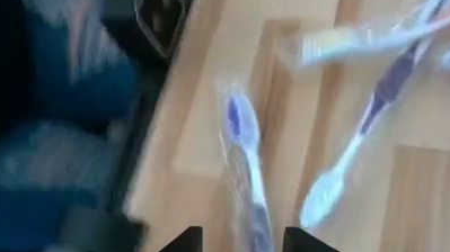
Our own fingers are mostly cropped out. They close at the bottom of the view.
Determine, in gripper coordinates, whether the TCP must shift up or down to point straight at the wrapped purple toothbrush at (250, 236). down
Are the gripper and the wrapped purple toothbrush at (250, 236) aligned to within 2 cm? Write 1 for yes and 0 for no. 0
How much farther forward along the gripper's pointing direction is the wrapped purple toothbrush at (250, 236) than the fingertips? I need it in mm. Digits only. 73
